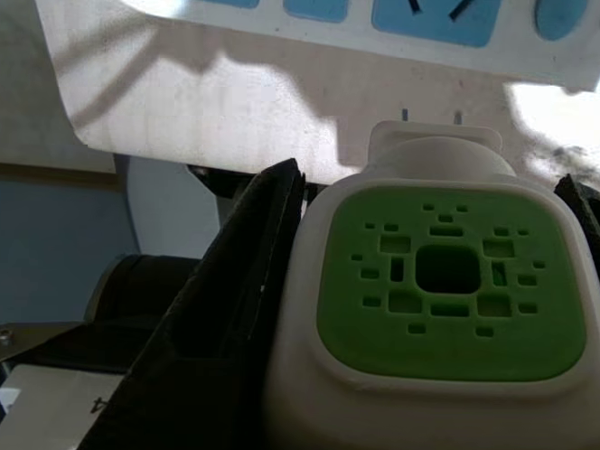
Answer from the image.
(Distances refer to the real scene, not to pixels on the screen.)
**Question:** what is distance between point column 295, row 435 and point column 74, row 381
**Answer:** 14.8 inches

**Question:** From point column 596, row 421, how far is point column 226, row 124?
**Answer:** 8.0 inches

**Question:** For this photo, is point column 596, row 421 or point column 74, row 381 closer to the camera?
**Answer:** Point column 596, row 421

**Question:** How far does point column 226, row 124 lie from the point of view of this shot?
**Answer:** 9.7 inches

**Question:** If you stretched a string from point column 483, row 273 straight to point column 115, row 83, how long would it be?
**Answer:** 8.0 inches

**Question:** Which lies at the greater depth: point column 115, row 83 or point column 483, row 273?
**Answer:** Point column 115, row 83

**Question:** i need the depth for point column 295, row 435
**Answer:** 2.8 inches

**Question:** How far away does point column 245, row 67 sit from the point where this was shot?
**Answer:** 8.9 inches

